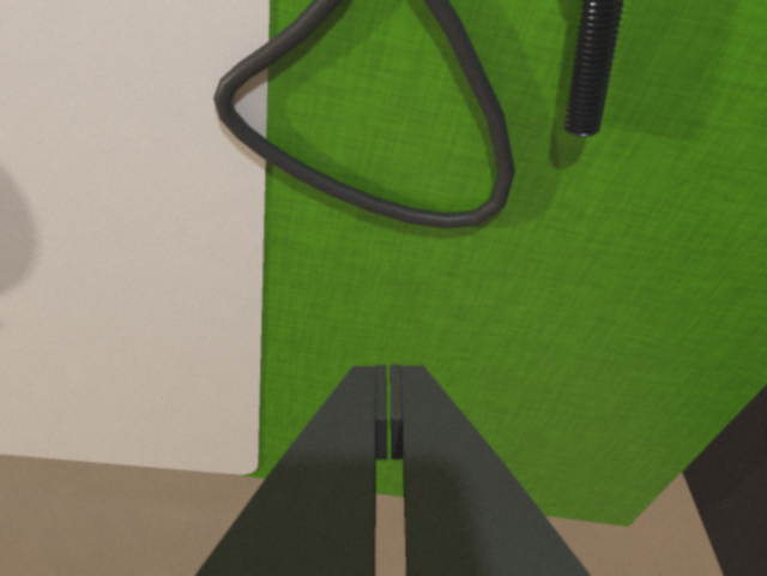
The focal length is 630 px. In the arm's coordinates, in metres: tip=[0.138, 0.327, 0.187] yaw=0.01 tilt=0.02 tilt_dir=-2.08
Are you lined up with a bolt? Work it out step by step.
Bolt: pixel (592, 66)
Spot straight below the gripper: (389, 136)
Gap right in the image ≈ 0.061 m
Gap up in the image ≈ 0.030 m
Image right, in the arm's axes = (cos(yaw), sin(yaw)) = (cos(0.01), sin(0.01)) = (1.000, 0.010)
Image up, in the arm's axes = (-sin(yaw), cos(yaw)) = (-0.010, 1.000)
Move = gap right · image right + gap up · image up = 0.061 · (1.000, 0.010) + 0.030 · (-0.010, 1.000) = (0.061, 0.031) m
Target = tip + move = (0.138, 0.327) + (0.061, 0.031) = (0.199, 0.358) m
Distance to move = √(0.061² + 0.031²) = 0.068 m
Lined up (within 0.02 m)? 0.068 ≥ 0.02, so no
